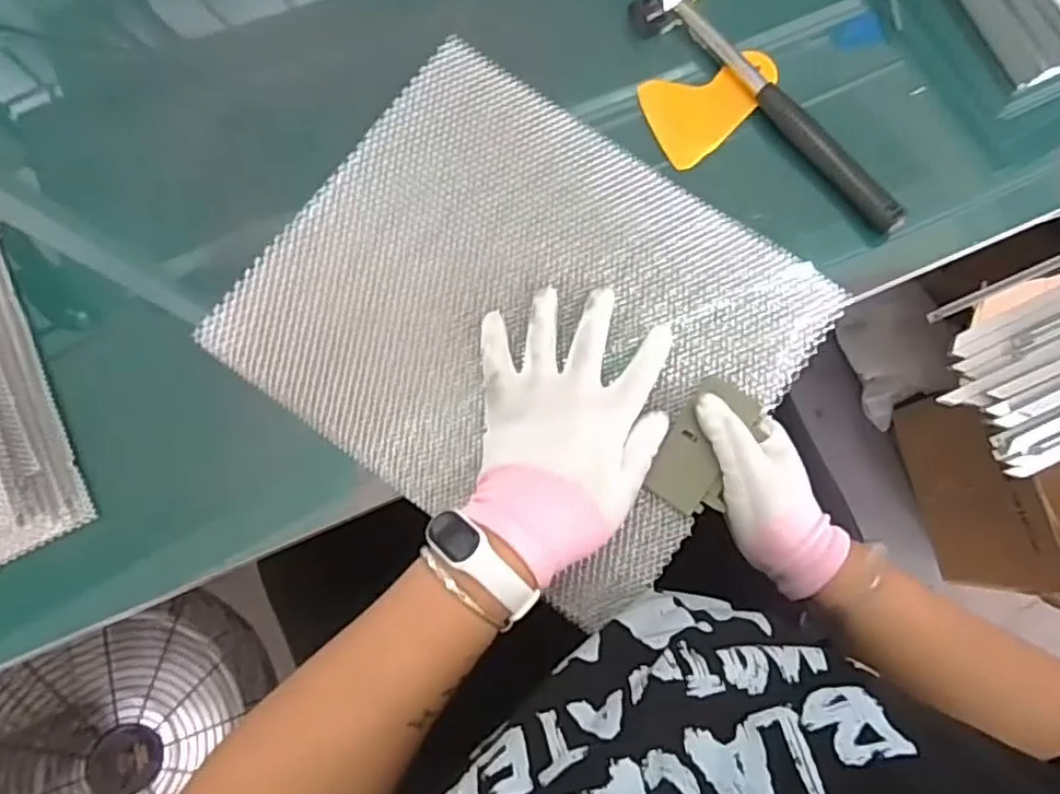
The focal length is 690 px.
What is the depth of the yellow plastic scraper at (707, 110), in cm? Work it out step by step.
Edges: (641, 113), (778, 70)
Actual size ≈ 10.3 cm
Size in the image = √((778 - 641)² + (113 - 70)²) = 144 px
Distance = focal length · actual size / size in the image = 690 · 10.3 / 144 = 49.4 cm
